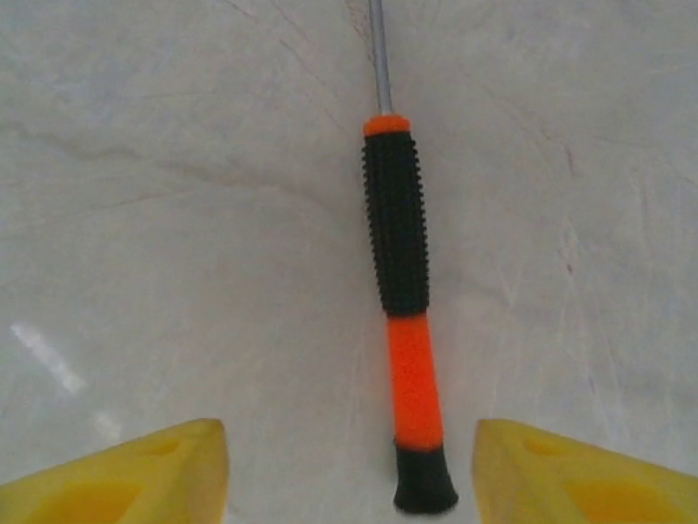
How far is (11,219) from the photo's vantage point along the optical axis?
127 millimetres

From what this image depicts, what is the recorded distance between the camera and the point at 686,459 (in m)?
0.151

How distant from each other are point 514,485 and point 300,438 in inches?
2.98

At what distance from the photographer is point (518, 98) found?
134 mm

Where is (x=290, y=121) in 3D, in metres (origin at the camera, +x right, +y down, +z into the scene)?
(-0.014, -0.034, 0.130)

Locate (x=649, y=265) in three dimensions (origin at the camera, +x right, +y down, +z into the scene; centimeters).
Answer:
(7.9, 0.1, 14.3)

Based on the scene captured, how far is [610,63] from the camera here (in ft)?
0.442

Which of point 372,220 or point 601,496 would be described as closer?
point 601,496

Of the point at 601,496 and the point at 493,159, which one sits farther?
the point at 493,159

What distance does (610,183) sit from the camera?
0.139 metres

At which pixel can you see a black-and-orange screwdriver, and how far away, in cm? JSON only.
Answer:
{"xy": [399, 311], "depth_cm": 12.8}

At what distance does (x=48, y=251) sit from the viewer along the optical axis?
129 mm

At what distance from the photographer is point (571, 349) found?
144 millimetres

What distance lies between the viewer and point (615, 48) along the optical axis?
0.134 metres

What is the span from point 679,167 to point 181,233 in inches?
5.00

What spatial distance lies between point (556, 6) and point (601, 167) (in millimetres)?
42

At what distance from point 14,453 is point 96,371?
0.029m
